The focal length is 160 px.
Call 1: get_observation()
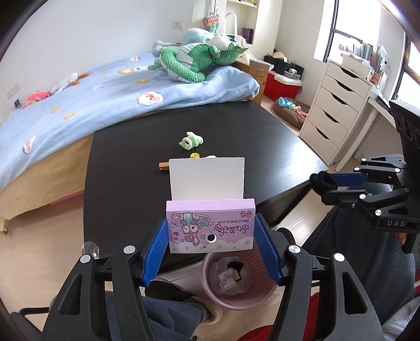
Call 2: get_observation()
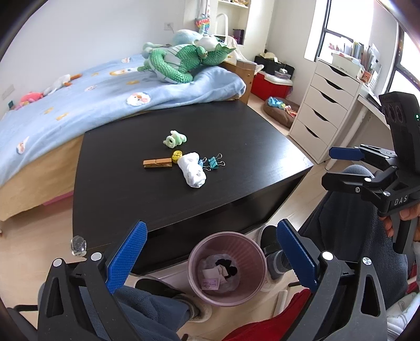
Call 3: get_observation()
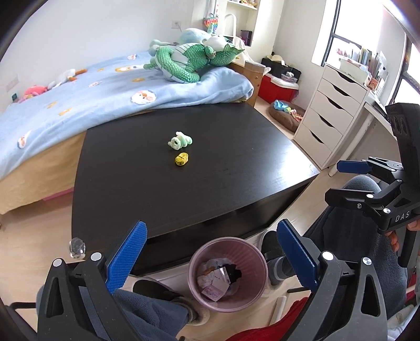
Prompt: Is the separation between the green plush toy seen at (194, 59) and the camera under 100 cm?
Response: yes

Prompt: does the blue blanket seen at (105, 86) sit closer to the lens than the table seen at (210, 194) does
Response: no

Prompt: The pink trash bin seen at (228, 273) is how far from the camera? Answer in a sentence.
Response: The photo places the pink trash bin seen at (228, 273) at a depth of 49.9 cm.

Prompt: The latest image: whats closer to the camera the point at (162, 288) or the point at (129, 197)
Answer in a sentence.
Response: Of the point at (129, 197) and the point at (162, 288), the one nearer the lens is the point at (129, 197).

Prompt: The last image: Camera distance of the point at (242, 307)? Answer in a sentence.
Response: The distance from the camera to the point at (242, 307) comes out to 29.7 cm.

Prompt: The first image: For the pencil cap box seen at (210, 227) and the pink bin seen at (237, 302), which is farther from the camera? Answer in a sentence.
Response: Between the pencil cap box seen at (210, 227) and the pink bin seen at (237, 302), the greater distance from the camera belongs to the pink bin.

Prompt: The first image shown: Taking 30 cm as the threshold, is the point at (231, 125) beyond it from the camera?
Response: yes

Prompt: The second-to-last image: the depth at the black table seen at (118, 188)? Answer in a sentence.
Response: From the lens, the black table seen at (118, 188) is about 28.3 cm away.

